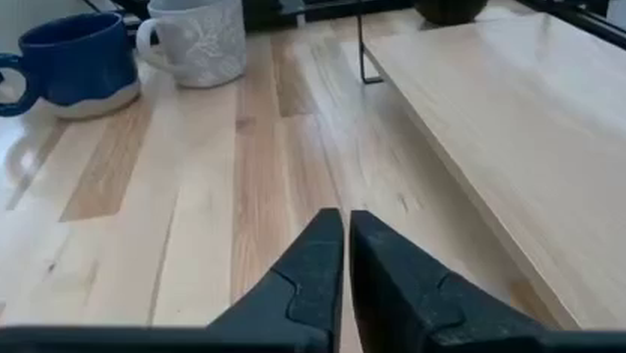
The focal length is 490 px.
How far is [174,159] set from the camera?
17.09 inches

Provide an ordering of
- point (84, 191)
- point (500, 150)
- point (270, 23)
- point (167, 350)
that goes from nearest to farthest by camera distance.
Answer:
point (167, 350) → point (500, 150) → point (84, 191) → point (270, 23)

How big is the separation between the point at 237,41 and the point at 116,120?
16.4 centimetres

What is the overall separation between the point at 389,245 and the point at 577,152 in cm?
26.6

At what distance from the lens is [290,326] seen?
59 mm

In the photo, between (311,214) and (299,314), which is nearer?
(299,314)

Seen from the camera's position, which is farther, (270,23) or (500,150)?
(270,23)

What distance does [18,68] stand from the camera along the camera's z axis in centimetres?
50.6

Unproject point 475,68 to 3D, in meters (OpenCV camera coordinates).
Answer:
(0.140, -0.094, 0.418)

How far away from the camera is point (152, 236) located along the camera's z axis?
1.109 ft

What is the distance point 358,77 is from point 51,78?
0.332m

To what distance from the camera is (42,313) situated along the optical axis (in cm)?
28.4

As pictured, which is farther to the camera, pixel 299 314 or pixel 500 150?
pixel 500 150

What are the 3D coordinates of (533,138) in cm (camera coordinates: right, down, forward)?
(14.4, -2.5, 31.9)

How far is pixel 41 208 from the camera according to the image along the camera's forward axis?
1.254 ft

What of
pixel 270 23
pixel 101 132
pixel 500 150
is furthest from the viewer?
pixel 270 23

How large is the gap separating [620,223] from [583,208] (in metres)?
0.018

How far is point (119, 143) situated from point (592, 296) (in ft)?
1.369

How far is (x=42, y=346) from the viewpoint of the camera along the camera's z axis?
0.035 meters

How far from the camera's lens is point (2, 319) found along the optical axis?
11.05 inches

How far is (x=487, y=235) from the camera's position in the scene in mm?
316

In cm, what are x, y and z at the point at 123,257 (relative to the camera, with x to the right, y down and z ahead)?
(-12.5, 5.3, 31.9)

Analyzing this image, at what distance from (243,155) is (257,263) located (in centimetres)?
14.4
